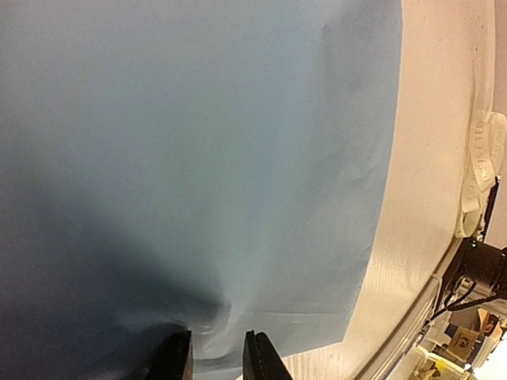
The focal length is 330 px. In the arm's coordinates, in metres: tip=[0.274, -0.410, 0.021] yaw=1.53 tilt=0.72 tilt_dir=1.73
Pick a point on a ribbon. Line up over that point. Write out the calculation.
Ribbon: pixel (484, 158)
Going straight down, the gripper lands at: (198, 323)
Error right in the image ≈ 0.359 m
Error up in the image ≈ 0.005 m
Image right, in the arm's axes = (cos(yaw), sin(yaw)) = (cos(1.53), sin(1.53)) = (0.041, 0.999)
Image up, in the arm's axes = (-sin(yaw), cos(yaw)) = (-0.999, 0.041)
Move = error right × image right + error up × image up = 0.359 × (0.041, 0.999) + 0.005 × (-0.999, 0.041) = (0.010, 0.359) m
Goal = tip + move = (0.274, -0.410) + (0.010, 0.359) = (0.284, -0.051) m
Length of the move = √(0.010² + 0.359²) = 0.359 m
Lined up before moving (within 0.02 m)? 0.359 ≥ 0.02, so no
